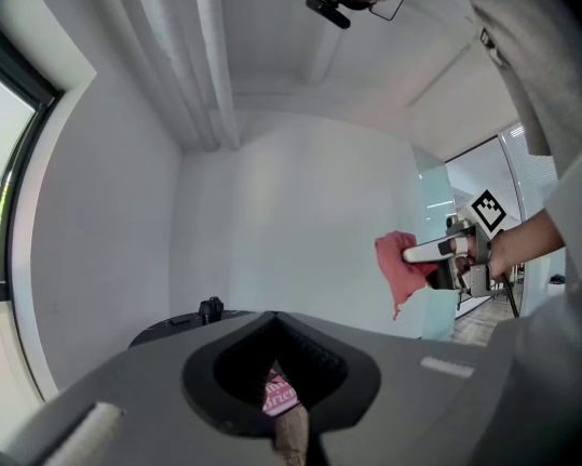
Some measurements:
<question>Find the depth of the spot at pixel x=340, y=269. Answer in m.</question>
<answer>It's 1.31 m away.</answer>
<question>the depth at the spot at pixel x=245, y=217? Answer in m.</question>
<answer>Somewhere near 1.25 m.</answer>
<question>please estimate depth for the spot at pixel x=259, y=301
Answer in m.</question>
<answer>I'd estimate 1.17 m.</answer>
